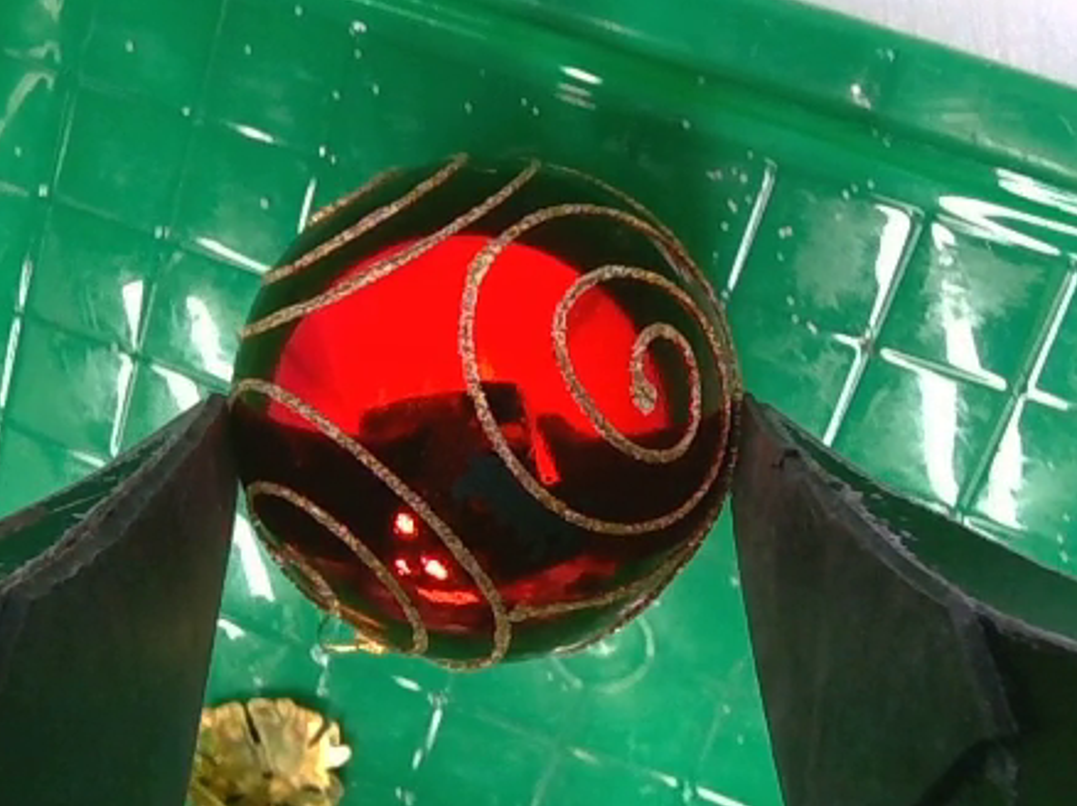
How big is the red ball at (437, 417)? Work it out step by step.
Physical size ≈ 6.9 cm
Edges: (240, 455), (733, 361)
Apparent size = √((733 − 240)² + (455 − 361)²) = 502 px
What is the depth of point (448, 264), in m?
0.122
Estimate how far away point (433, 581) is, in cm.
12.2
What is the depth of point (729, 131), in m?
0.174
